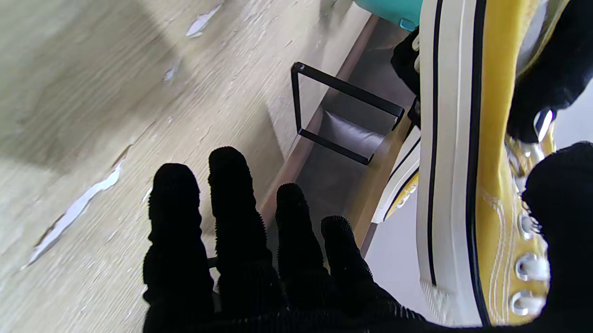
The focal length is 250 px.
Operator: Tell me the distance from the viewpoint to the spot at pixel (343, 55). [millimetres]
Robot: 590
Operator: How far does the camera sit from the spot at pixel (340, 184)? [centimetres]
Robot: 51.4
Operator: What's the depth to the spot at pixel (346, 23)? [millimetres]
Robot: 487
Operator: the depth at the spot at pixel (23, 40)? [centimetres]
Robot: 8.2
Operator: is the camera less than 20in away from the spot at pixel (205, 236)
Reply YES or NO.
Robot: YES.
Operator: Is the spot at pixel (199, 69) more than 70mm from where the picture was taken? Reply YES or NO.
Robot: YES.
